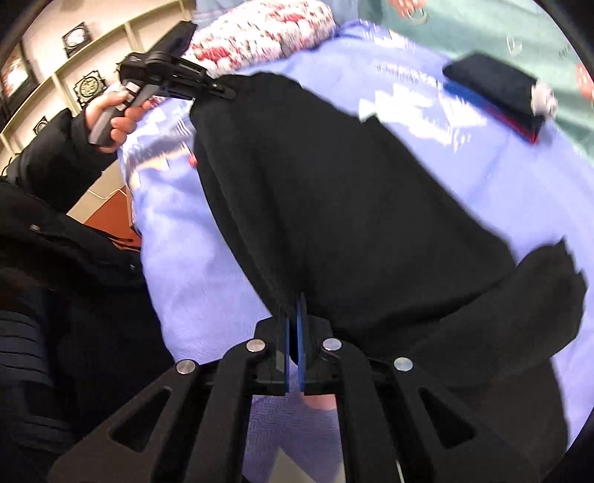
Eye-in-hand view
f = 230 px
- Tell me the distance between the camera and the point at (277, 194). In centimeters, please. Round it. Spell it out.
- Nineteen centimetres
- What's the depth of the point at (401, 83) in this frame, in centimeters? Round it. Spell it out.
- Thirty-three centimetres
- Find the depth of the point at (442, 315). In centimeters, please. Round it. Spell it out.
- Fourteen centimetres
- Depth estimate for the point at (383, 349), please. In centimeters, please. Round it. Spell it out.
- Thirteen centimetres
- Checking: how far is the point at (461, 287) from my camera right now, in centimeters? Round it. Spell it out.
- Fourteen centimetres
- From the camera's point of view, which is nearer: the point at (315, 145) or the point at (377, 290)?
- The point at (377, 290)
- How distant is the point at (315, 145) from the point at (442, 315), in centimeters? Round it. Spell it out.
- Nineteen centimetres
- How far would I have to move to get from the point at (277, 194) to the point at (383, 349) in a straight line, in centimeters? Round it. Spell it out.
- Fourteen centimetres
